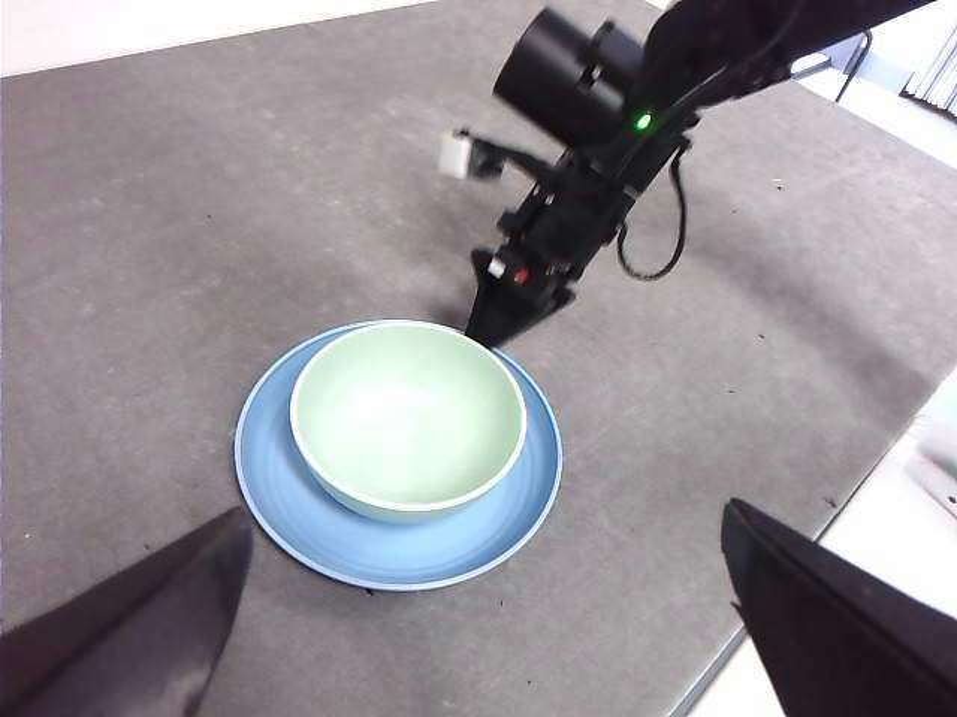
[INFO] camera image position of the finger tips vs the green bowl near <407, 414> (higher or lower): Lower
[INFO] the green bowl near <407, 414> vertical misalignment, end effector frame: Down: 12.7 cm
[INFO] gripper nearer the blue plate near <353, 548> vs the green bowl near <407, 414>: The blue plate
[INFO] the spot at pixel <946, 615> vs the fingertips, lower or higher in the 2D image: Lower
